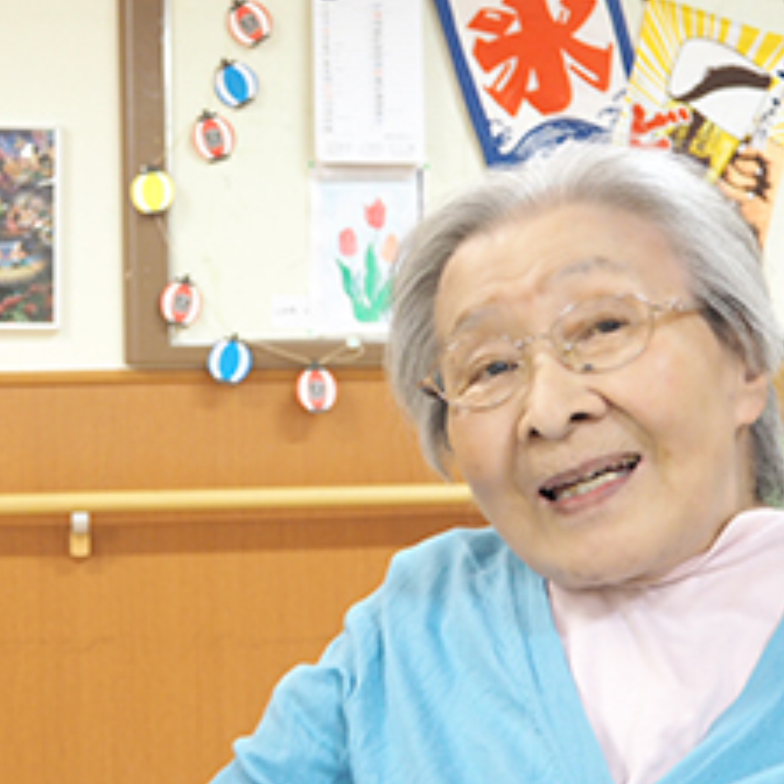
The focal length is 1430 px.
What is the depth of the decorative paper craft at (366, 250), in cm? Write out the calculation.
Edges: (366, 167), (366, 334)
Physical size ≈ 35.8 cm
Size in pixels = 334 − 167 = 167 px
Depth = focal length × physical size ÷ size in pixels = 1430 × 35.8 ÷ 167 = 306.6 cm
